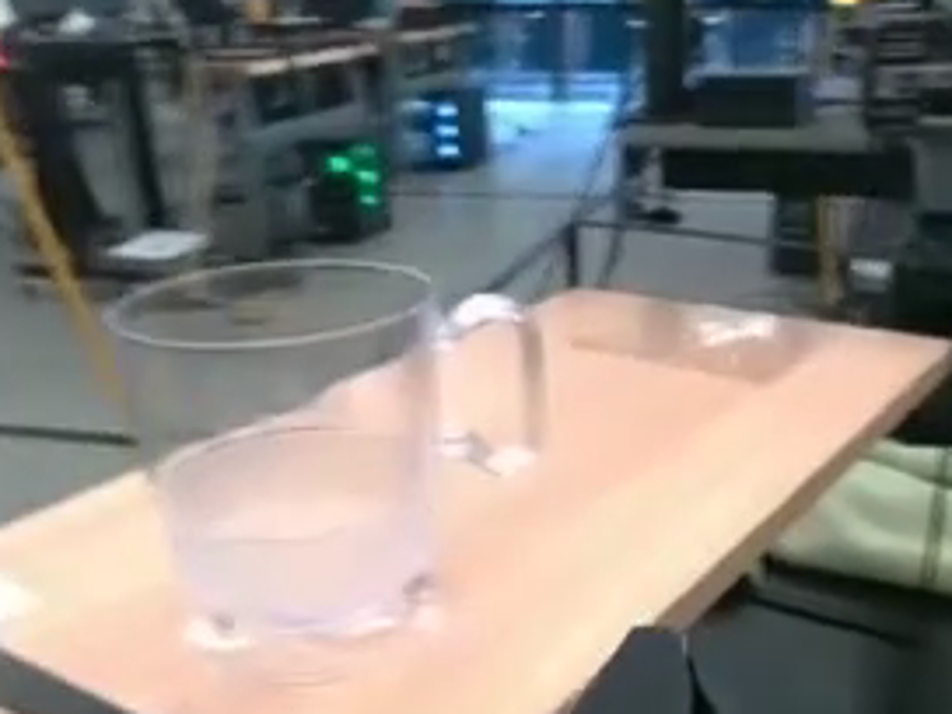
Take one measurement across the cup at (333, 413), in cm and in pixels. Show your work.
Actual size: about 9.3 cm
Opposite edges: (315, 259), (361, 634)
Size in pixels = sqrt((361 - 315)^2 + (634 - 259)^2) = 378 px
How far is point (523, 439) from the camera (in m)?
0.41
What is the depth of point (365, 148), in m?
5.62
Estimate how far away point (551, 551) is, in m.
0.33
